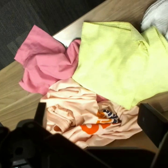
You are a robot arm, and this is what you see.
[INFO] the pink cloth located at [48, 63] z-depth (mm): 408
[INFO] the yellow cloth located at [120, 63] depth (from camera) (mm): 398
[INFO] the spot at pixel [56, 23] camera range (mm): 1125
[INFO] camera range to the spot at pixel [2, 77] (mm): 493
